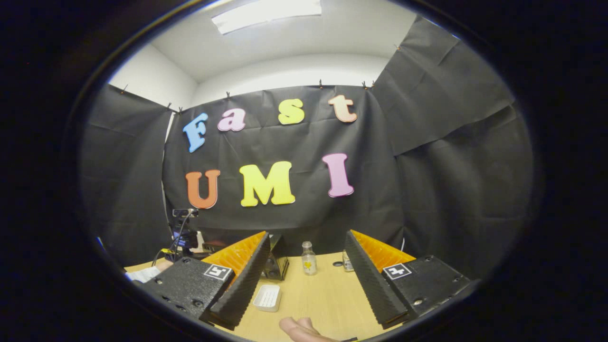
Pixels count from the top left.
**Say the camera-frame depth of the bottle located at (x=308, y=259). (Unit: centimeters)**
About 56 centimeters from the camera.

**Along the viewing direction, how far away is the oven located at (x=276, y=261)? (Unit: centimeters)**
That's 50 centimeters.

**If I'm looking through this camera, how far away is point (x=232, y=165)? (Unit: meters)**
It's roughly 0.97 meters from the lens.

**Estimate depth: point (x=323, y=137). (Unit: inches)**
Estimated at 39 inches.

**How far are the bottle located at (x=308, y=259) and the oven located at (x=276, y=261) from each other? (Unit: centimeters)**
roughly 14 centimeters

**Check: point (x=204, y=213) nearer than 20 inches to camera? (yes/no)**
no

